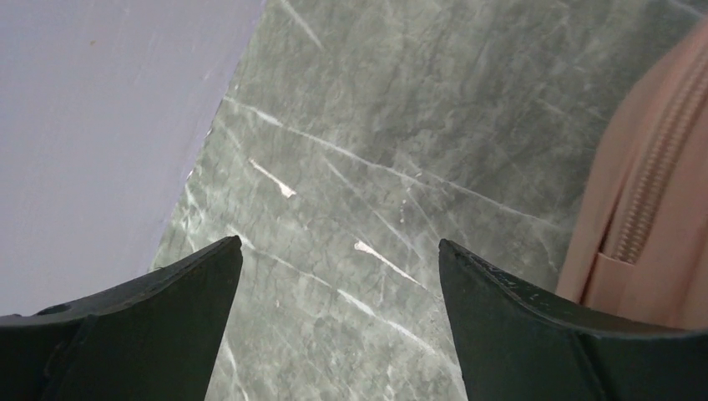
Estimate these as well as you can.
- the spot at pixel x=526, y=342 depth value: 7.4 cm.
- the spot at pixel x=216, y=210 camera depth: 30.5 cm.
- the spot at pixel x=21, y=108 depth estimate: 19.3 cm.
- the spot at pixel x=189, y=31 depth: 24.4 cm.
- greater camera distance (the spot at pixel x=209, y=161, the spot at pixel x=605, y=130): The spot at pixel x=209, y=161.
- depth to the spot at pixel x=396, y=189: 24.9 cm.
